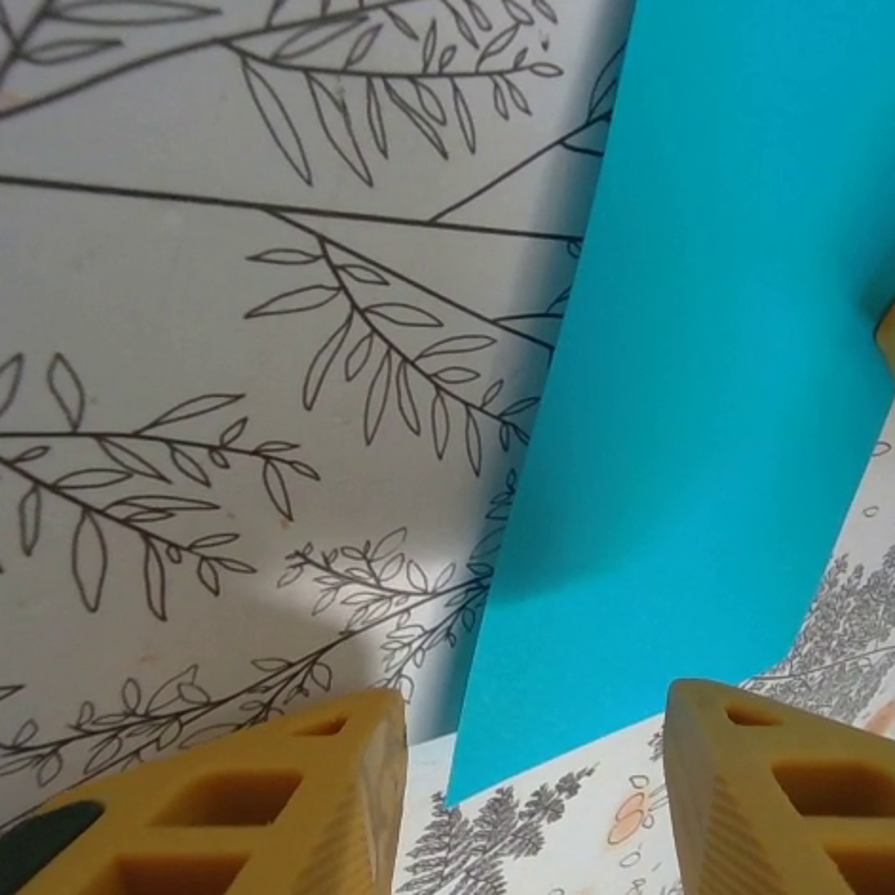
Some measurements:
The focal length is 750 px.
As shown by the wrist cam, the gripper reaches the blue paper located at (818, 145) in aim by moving up.
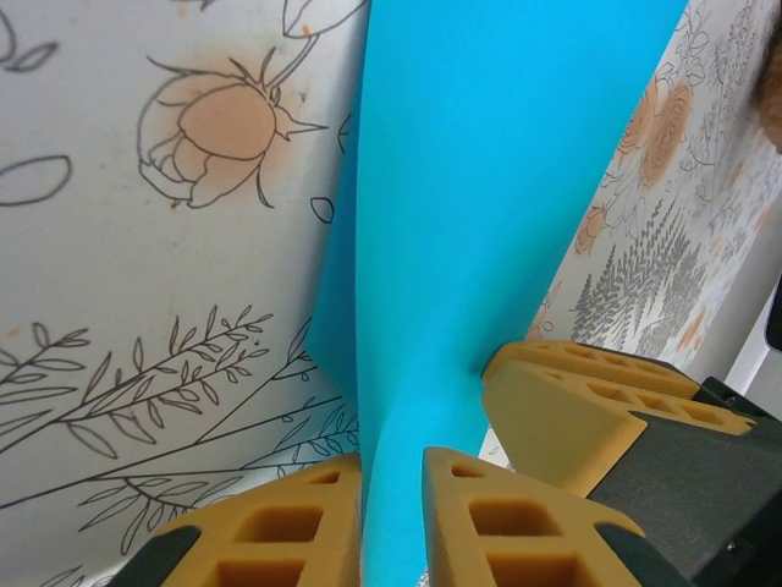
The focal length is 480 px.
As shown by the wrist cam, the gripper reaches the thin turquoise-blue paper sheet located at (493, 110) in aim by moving up.
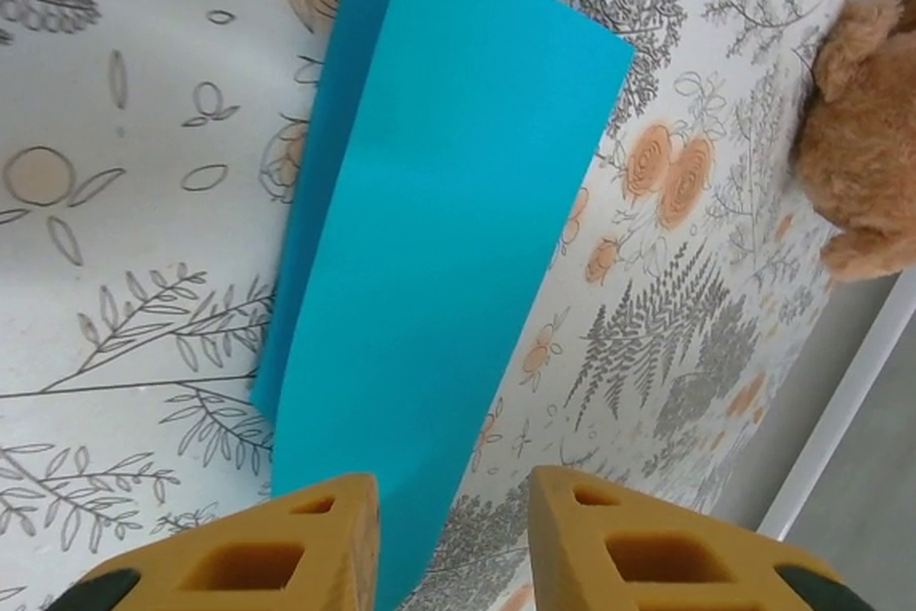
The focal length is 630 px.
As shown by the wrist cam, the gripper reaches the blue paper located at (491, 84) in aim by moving up.
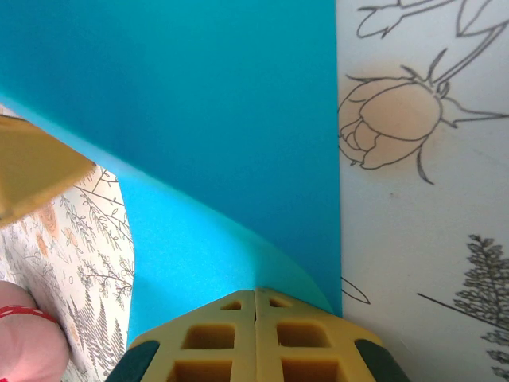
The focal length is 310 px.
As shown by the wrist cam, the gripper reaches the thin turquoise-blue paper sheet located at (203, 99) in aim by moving up.
